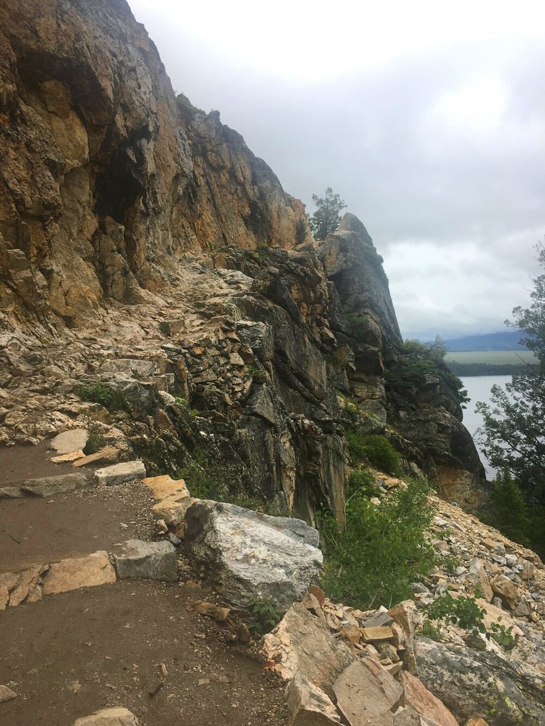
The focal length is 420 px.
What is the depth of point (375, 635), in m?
3.885
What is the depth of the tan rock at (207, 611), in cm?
354.3
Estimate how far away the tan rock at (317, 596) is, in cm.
416.4
